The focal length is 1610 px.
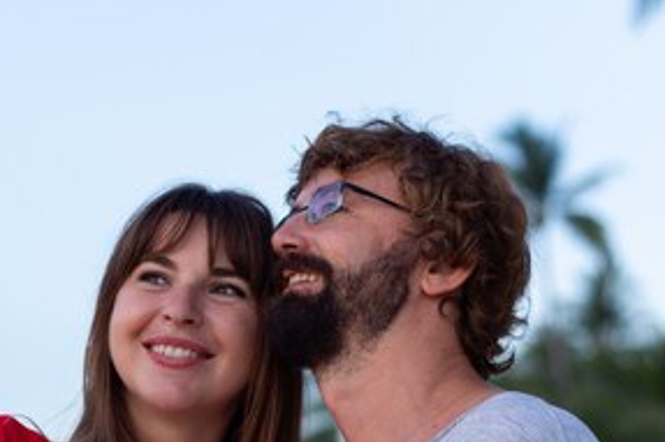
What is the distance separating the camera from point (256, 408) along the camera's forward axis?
392cm

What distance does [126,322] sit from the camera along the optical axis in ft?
12.1

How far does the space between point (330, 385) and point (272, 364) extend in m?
0.52

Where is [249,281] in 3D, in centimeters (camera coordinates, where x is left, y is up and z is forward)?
(20, -14, 380)

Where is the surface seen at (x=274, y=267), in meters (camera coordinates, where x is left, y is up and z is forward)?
(0.13, -0.11, 3.69)

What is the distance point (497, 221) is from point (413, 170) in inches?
8.5

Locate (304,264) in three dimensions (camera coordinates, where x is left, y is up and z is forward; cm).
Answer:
(6, -9, 346)

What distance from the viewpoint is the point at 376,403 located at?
10.9 feet

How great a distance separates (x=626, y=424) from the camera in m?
26.3

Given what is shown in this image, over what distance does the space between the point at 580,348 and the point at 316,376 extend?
4100 centimetres

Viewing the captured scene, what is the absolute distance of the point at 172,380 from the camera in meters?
3.65

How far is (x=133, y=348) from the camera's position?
3.68m

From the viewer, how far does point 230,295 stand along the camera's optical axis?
3789 mm

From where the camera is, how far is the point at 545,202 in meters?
43.0

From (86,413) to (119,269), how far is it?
1.17 ft

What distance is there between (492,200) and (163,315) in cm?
79

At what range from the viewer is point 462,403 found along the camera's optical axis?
3.22 metres

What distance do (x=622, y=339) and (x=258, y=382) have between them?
42999 mm
